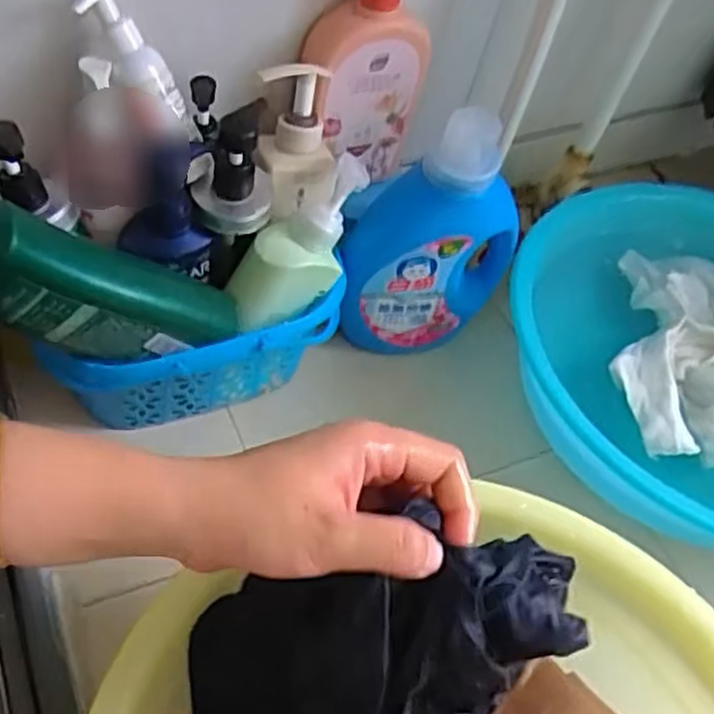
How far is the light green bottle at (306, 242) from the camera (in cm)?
58.7
